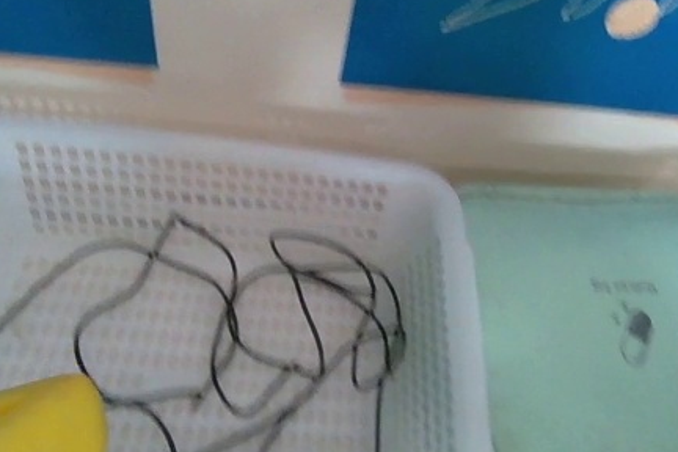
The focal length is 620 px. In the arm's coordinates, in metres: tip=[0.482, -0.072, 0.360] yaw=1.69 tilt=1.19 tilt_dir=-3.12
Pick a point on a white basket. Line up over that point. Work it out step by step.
White basket: pixel (0, 196)
Going straight down, the gripper lands: below the picture
Offset right in the picture: about -0.220 m
Offset up in the picture: about 0.230 m
Picture right, in the arm's axes = (cos(yaw), sin(yaw)) = (cos(1.69), sin(1.69)) = (-0.119, 0.993)
Picture up, in the arm's axes = (-sin(yaw), cos(yaw)) = (-0.993, -0.119)
Move = offset right * picture right + offset up * picture up = -0.220 * (-0.119, 0.993) + 0.230 * (-0.993, -0.119) = (-0.202, -0.246) m
Target = tip + move = (0.482, -0.072) + (-0.202, -0.246) = (0.280, -0.318) m
Distance to move = sqrt((-0.202)^2 + (-0.246)^2) = 0.318 m
Already lined up (within 0.02 m)? 0.318 >= 0.02, so no
